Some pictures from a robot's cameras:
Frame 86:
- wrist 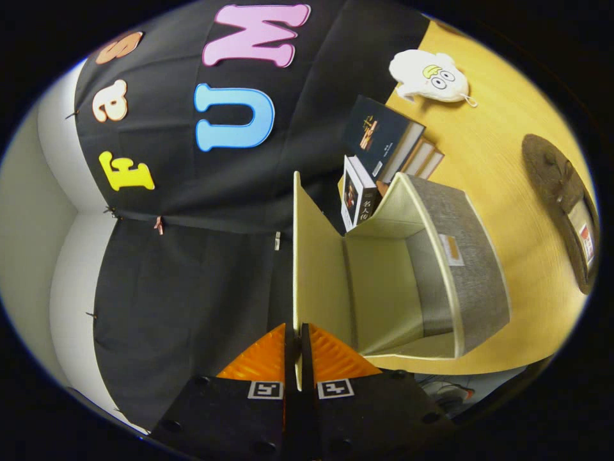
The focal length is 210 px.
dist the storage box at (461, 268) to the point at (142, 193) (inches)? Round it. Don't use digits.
fifty-two inches

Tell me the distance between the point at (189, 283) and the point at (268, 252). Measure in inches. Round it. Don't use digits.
eighteen inches

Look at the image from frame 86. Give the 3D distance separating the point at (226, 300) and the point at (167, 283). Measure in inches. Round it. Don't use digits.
thirteen inches

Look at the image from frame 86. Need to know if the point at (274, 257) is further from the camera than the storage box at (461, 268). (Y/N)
Y

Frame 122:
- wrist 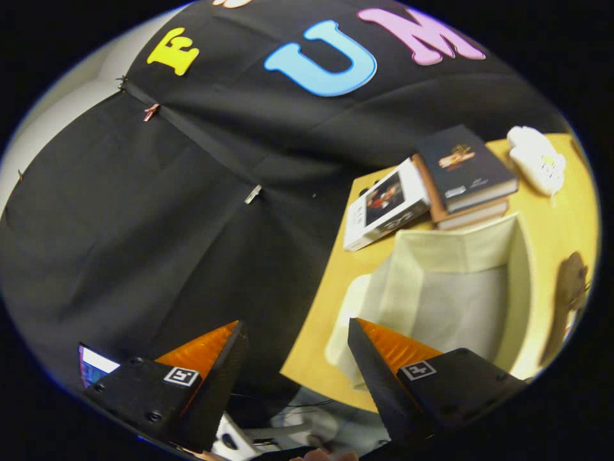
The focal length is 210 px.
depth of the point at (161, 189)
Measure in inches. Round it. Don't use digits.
twenty-six inches

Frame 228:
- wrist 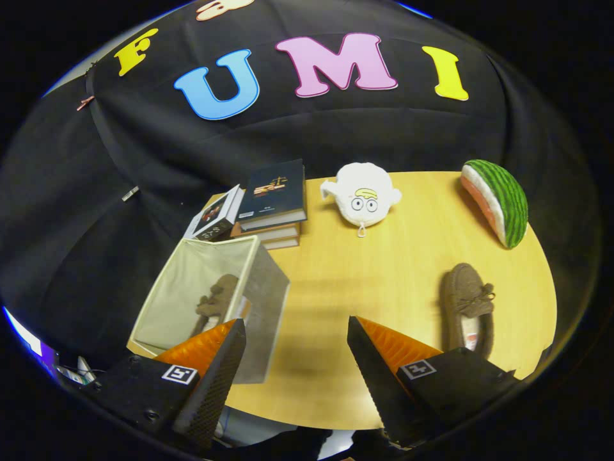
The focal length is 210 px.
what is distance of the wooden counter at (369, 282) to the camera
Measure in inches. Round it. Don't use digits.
sixteen inches

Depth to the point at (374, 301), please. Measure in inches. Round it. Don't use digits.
fourteen inches

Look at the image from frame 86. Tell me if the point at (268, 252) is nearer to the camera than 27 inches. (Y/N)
N

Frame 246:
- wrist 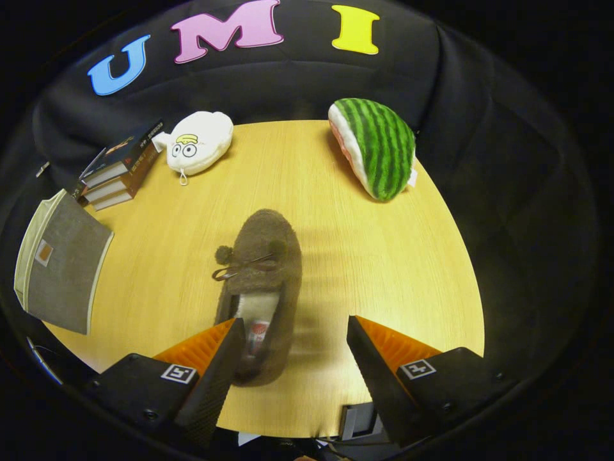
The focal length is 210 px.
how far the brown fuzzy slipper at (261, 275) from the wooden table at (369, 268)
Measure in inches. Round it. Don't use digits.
six inches

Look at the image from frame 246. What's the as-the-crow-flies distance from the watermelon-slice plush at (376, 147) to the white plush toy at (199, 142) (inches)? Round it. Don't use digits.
thirteen inches

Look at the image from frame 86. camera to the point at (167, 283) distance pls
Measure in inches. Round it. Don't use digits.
thirty-four inches

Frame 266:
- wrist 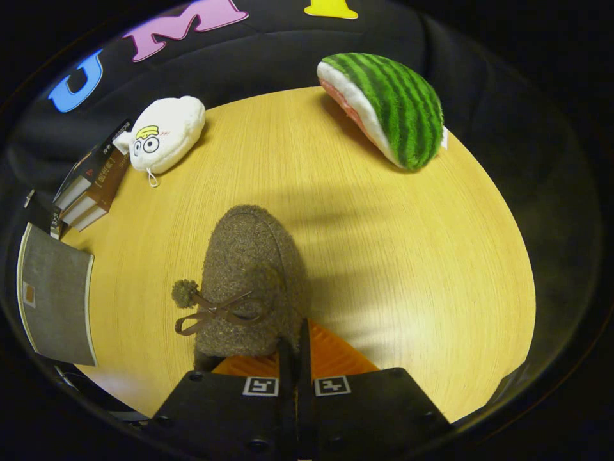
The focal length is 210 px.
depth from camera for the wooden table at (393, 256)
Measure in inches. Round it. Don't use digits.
seven inches

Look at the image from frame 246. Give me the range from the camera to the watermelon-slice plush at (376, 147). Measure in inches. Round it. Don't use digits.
eleven inches

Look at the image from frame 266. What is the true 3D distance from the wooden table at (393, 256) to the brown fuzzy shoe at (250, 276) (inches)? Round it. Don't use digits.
five inches

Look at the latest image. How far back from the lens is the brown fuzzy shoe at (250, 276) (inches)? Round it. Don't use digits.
five inches

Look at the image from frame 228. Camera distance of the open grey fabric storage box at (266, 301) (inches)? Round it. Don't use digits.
thirteen inches

